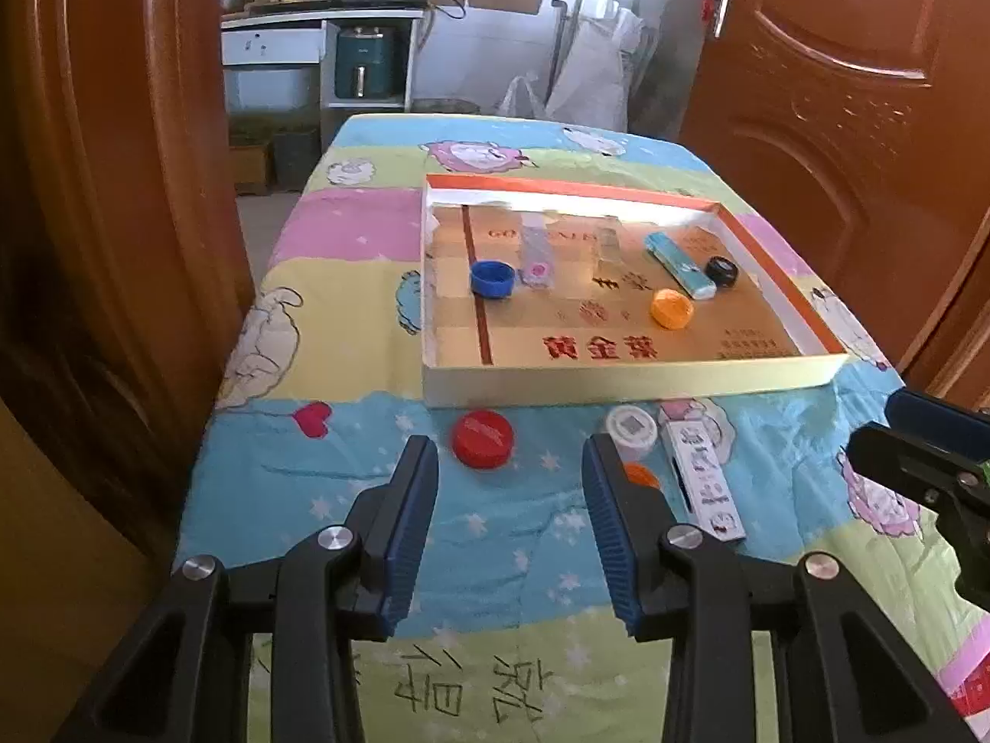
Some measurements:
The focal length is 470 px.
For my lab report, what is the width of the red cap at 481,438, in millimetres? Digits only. 30
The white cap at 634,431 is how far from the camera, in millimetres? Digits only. 238
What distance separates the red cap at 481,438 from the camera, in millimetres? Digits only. 222
